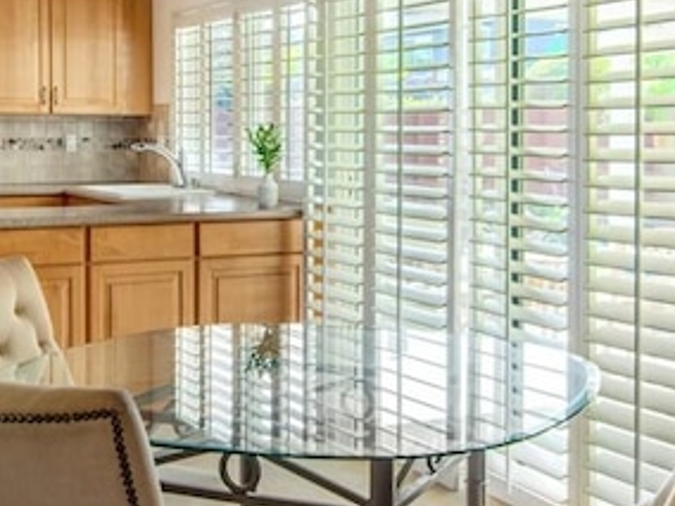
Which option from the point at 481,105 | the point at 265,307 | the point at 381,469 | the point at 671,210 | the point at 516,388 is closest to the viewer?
the point at 381,469

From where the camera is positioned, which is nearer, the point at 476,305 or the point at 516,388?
the point at 516,388

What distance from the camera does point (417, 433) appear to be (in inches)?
78.6

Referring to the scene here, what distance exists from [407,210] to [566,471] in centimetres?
112

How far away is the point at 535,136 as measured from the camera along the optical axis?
10.7ft

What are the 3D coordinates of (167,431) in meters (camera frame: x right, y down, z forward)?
(-0.31, 0.33, 2.01)

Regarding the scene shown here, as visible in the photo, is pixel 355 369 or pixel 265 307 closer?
pixel 355 369

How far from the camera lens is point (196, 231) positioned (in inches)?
177

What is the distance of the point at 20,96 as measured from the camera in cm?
640

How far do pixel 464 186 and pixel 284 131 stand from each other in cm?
165

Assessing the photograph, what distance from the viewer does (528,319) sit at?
335 cm

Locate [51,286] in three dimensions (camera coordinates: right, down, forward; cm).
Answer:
(-111, 13, 419)

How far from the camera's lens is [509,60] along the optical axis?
10.9ft

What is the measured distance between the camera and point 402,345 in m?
2.78

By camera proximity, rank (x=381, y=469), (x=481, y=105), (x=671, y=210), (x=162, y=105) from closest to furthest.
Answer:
(x=381, y=469) < (x=671, y=210) < (x=481, y=105) < (x=162, y=105)

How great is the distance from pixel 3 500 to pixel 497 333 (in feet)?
7.58

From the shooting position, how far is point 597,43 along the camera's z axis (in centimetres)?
298

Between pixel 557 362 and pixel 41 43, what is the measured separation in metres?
4.76

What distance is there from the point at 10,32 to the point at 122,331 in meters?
2.76

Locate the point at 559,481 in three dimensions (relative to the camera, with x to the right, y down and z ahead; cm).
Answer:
(66, 67, 328)

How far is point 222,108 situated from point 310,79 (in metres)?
1.31

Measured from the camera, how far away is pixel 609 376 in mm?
3054

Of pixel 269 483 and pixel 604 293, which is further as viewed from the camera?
pixel 269 483
